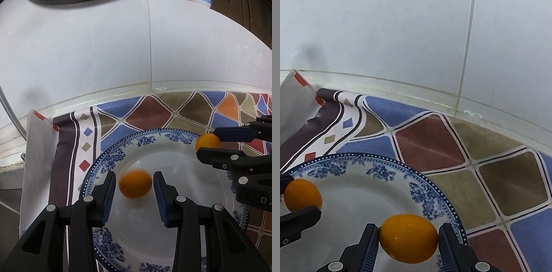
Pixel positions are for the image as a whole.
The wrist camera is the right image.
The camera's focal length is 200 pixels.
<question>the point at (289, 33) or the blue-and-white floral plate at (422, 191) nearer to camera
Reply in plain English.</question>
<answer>Comparing the point at (289, 33) with the blue-and-white floral plate at (422, 191), the nearer to the camera is the blue-and-white floral plate at (422, 191).</answer>
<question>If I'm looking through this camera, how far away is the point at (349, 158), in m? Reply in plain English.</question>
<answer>In camera coordinates, the point at (349, 158) has a depth of 0.207 m.</answer>
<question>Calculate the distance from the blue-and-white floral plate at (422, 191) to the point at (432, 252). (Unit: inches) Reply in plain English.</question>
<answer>The 3D distance between the blue-and-white floral plate at (422, 191) and the point at (432, 252) comes to 3.1 in.</answer>
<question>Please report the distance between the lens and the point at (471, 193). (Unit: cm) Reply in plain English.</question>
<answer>From where the picture was taken, the point at (471, 193) is about 19.3 cm away.</answer>
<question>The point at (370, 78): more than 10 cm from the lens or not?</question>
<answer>yes</answer>
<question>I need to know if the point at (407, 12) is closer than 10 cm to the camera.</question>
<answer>no</answer>
